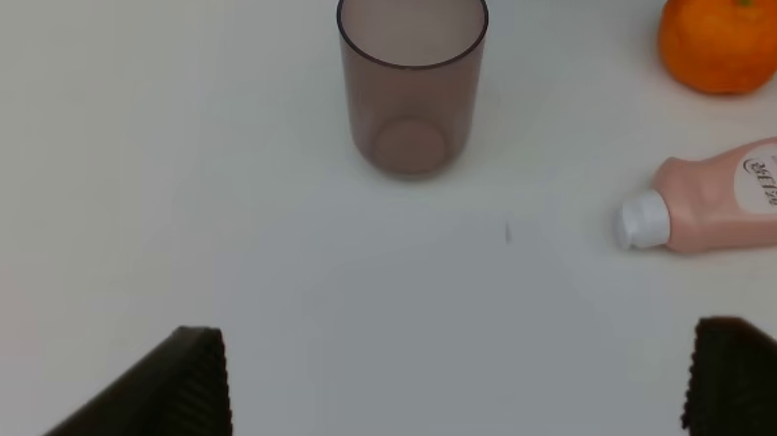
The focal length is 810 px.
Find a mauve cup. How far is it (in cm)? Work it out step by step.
Pixel: (411, 67)
Edges: (344, 71), (479, 71)
Apparent span = 479 - 344 = 135 px
Real span ≈ 6.4 cm
Depth = focal length * real span / apparent span = 810 * 6.4 / 135 = 38.4 cm
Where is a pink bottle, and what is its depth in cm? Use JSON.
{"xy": [745, 209], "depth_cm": 39.9}
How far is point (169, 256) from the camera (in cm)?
41.5
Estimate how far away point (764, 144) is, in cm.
42.5
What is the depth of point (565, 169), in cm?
44.9
